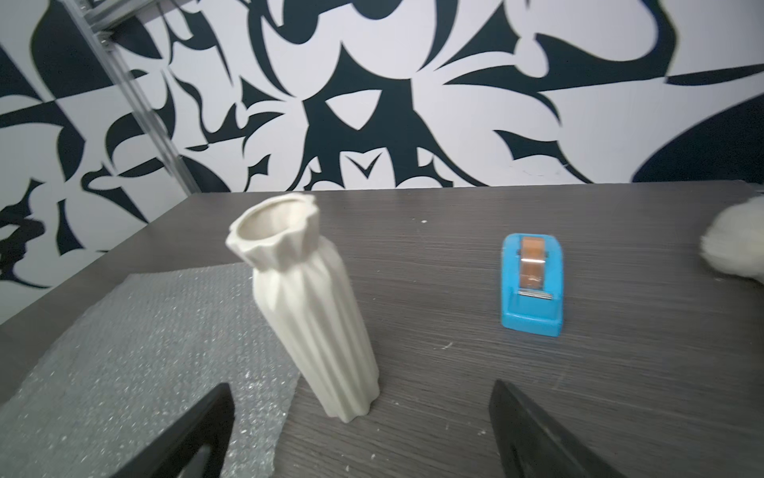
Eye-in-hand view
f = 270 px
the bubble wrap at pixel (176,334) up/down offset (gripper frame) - 184 mm down.
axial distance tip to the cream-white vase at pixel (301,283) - 65 mm.
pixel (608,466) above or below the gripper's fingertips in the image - Below.
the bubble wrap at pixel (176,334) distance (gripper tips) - 389 mm.
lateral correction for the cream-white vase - 41 mm to the left.
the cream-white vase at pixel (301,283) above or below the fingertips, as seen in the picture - Above.
